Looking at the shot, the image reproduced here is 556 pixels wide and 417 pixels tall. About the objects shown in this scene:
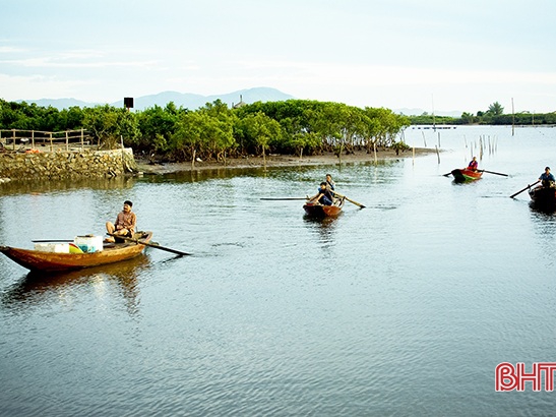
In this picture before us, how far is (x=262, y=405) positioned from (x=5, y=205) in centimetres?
2714

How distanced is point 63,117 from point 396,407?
53371mm

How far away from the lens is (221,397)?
38.9ft

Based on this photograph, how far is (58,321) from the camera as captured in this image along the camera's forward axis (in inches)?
619

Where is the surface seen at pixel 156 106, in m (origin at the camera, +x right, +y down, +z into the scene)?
(-12.21, -10.22, 66.43)

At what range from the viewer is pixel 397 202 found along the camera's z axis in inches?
1451

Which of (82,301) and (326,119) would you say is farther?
(326,119)

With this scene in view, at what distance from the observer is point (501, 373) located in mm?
12824

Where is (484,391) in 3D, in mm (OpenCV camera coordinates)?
(3750, 3316, 12101)

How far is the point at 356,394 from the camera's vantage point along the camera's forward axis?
12.0 metres

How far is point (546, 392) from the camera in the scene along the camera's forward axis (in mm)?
12155

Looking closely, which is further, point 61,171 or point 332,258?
point 61,171

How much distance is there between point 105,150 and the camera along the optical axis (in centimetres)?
5382

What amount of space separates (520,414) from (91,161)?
44.4 m

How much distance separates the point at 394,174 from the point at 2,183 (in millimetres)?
30542

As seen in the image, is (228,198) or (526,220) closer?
(526,220)

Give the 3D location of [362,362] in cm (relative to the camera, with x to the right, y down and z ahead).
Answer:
(170, 310, 1338)

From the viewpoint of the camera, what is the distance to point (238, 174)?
180 feet

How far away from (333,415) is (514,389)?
3567mm

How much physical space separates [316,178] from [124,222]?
31724mm

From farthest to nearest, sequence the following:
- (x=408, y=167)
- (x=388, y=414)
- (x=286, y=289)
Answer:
(x=408, y=167) → (x=286, y=289) → (x=388, y=414)

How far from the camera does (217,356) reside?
13696 mm

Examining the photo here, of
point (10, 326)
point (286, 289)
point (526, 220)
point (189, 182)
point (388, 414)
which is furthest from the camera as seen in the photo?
point (189, 182)
